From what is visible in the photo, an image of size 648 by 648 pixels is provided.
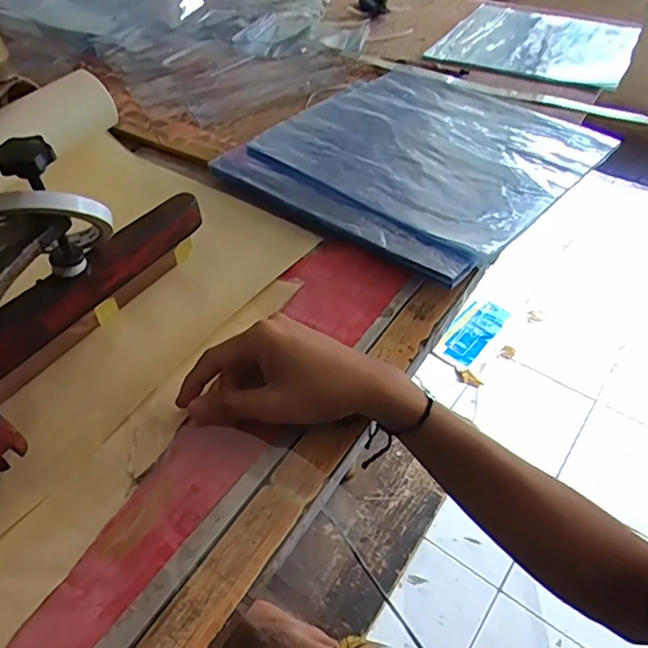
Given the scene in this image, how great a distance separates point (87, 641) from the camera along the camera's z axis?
0.293m

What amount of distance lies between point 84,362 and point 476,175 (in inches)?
16.01

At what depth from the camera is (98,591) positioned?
12.17 inches

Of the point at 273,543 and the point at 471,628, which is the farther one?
the point at 471,628

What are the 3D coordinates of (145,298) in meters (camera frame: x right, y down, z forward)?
(-0.158, -0.022, 0.473)

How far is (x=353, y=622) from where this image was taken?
1.082 m

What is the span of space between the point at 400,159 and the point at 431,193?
65mm

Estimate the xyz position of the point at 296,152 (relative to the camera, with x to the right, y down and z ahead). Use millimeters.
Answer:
(-30, -189, 590)

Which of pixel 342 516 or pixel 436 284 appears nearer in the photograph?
pixel 436 284

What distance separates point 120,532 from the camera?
331 millimetres

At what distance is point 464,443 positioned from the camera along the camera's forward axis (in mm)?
364

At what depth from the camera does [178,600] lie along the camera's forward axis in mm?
311

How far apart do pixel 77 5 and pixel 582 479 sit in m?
1.545

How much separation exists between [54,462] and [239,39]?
0.707m

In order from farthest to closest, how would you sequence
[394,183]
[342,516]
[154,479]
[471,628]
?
[342,516]
[471,628]
[394,183]
[154,479]

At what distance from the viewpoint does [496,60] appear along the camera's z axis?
77.7cm

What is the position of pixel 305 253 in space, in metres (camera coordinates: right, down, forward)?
(-0.018, -0.067, 0.507)

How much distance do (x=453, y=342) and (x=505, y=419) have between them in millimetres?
254

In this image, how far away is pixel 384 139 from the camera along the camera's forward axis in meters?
0.599

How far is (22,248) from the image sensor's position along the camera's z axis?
347 mm

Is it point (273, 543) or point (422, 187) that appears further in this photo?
point (422, 187)

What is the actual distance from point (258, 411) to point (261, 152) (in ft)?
1.125

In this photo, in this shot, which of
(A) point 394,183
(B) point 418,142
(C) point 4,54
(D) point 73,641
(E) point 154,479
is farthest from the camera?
(C) point 4,54
